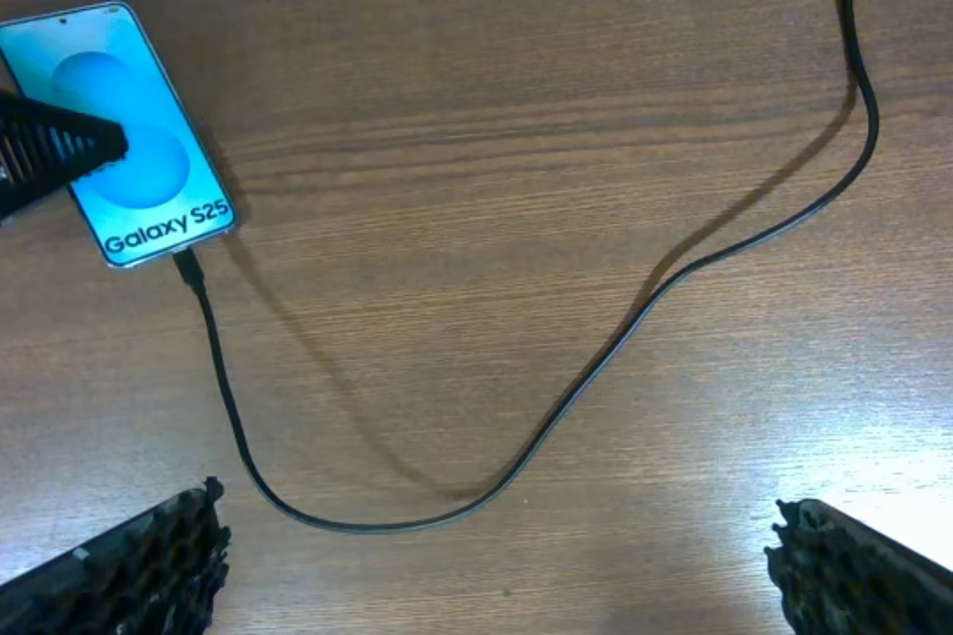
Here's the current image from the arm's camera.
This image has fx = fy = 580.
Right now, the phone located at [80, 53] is 358 mm from the gripper tips.
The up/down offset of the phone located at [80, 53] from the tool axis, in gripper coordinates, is 73 mm up.
